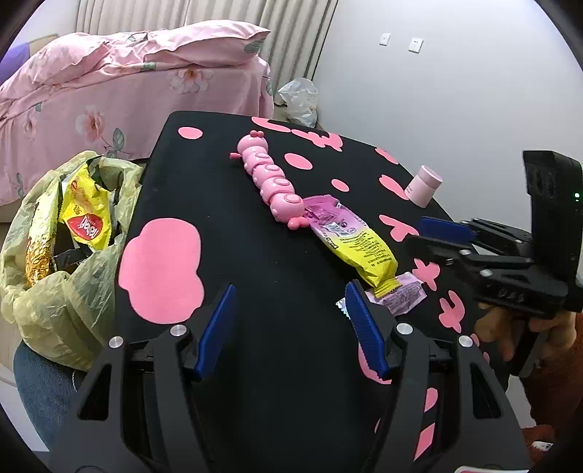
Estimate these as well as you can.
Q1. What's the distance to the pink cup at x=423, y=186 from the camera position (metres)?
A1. ~0.345 m

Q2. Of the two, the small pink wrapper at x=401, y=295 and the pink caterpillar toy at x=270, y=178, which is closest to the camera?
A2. the small pink wrapper

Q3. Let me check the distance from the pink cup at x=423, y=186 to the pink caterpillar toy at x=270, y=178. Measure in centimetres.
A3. ~29.2 cm

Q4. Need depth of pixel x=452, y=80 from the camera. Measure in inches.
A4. ~22.7 in

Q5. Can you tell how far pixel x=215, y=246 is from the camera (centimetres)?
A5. ~16.6 cm

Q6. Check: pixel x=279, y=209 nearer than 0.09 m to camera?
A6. nope

